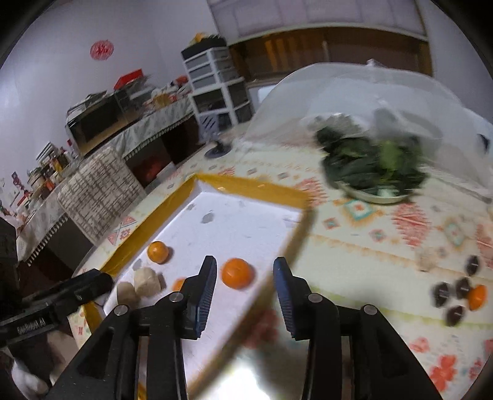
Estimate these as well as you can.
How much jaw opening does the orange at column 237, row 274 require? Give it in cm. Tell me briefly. 3.7 cm, roughly.
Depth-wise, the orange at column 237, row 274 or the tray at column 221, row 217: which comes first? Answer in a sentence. That's the orange.
